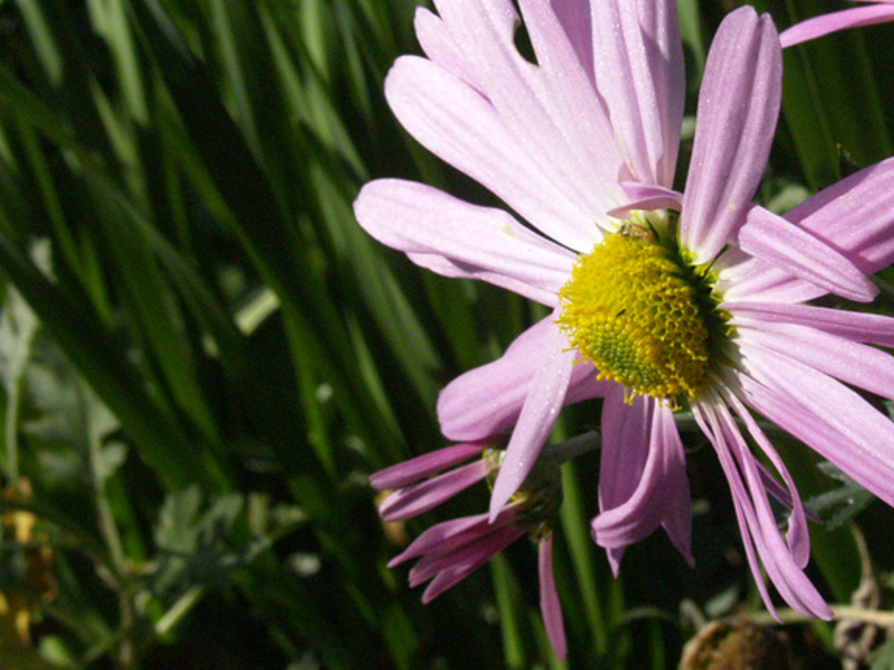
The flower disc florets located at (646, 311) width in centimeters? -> 1.7 cm
